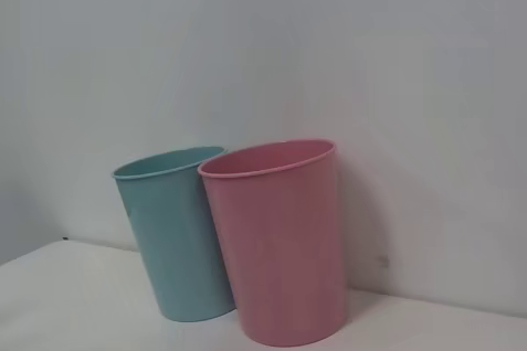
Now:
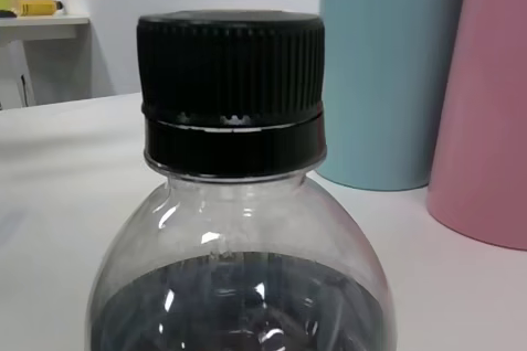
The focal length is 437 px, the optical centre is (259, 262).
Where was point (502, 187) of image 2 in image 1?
[270, 311]
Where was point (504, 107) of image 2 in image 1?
[250, 265]
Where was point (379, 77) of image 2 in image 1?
[177, 249]
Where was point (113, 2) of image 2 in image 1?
out of view
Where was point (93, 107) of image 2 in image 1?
out of view
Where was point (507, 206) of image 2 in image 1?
[279, 322]
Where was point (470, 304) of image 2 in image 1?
out of view
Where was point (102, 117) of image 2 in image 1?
out of view
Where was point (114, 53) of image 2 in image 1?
out of view
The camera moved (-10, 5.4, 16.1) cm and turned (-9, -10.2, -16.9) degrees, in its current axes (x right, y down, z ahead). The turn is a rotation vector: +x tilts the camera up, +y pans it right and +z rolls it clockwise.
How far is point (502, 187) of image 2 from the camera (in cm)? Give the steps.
Match in image 1: (270, 311)
Lens distortion: small
With the camera's turn undone = (270, 311) rotated by (9, 10.2, 16.9) degrees = (343, 256)
Disparity in x = 343 - 502 = -159 px
Pixels from centre = 343 - 259 = 84 px
Depth = (focal length * move right - pixels from centre * move ahead) / disparity = (437 * (-10) - 84 * 16.1) / (-159) = (-4370 - 1352.4) / (-159) = -5722.4 / (-159) = 36.0 cm
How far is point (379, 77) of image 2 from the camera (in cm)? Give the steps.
Match in image 1: (177, 249)
Lens distortion: small
With the camera's turn undone = (177, 249) rotated by (9, 10.2, 16.9) degrees = (271, 169)
Disparity in x = 271 - 379 = -108 px
Pixels from centre = 271 - 259 = 12 px
Depth = (focal length * move right - pixels from centre * move ahead) / disparity = (437 * (-10) - 12 * 16.1) / (-108) = (-4370 - 193.2) / (-108) = -4563.2 / (-108) = 42.3 cm
